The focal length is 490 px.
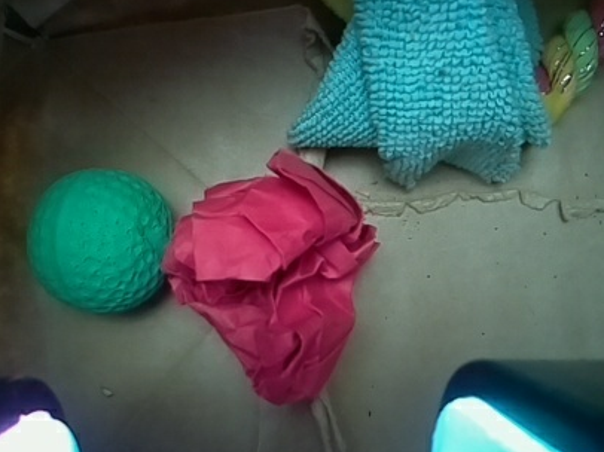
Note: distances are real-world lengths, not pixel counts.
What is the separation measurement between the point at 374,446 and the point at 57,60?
16.4 cm

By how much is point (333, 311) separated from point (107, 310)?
63 mm

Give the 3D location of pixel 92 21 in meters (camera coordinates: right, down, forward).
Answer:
(-0.069, -0.069, 0.156)

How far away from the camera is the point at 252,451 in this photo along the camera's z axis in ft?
0.488

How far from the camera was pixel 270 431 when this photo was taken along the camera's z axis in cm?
14.9

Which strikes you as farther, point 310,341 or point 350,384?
point 350,384

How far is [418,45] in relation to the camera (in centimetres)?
12.0

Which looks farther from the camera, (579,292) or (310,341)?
(579,292)

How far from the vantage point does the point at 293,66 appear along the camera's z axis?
6.15 inches

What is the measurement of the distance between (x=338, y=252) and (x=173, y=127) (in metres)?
0.077

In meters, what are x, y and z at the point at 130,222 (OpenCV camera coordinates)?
(-0.045, -0.001, 0.124)

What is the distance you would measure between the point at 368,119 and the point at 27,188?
11.0cm

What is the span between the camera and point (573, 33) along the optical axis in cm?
15.5

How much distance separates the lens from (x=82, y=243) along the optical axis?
121 mm

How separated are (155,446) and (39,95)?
0.122m

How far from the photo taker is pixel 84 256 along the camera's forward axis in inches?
4.77

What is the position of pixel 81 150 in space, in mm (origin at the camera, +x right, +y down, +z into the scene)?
(-74, -25, 157)

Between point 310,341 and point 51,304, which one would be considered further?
point 51,304

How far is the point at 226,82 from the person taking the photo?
0.518 ft

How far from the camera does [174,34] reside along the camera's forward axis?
0.158 m

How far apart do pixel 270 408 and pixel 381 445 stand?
37 millimetres
